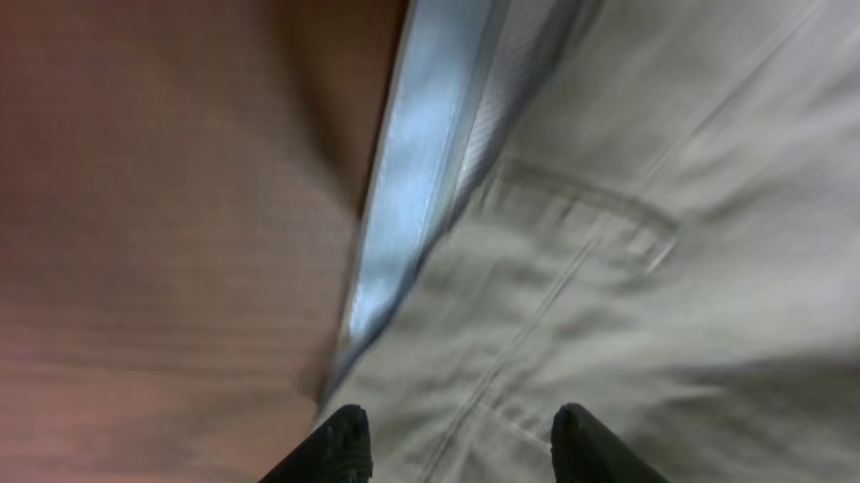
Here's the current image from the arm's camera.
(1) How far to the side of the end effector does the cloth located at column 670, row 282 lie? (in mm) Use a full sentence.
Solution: The lateral offset of the cloth located at column 670, row 282 from the gripper fingertips is 60 mm right.
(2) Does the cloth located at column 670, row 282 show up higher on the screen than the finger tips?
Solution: Yes.
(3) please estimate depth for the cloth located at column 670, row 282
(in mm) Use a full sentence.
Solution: From where the picture was taken, the cloth located at column 670, row 282 is about 134 mm away.
